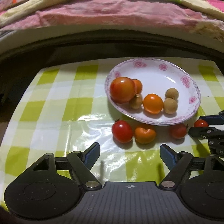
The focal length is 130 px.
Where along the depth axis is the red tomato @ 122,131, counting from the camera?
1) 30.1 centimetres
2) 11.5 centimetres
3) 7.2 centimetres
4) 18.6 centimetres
4) 18.6 centimetres
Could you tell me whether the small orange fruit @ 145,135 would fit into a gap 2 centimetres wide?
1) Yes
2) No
2) No
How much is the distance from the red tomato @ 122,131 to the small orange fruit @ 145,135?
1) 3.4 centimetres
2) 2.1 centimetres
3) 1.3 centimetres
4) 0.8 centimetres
1) 3.4 centimetres
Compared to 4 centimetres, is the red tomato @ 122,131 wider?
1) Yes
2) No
2) No
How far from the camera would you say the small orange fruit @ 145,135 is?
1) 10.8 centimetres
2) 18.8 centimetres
2) 18.8 centimetres
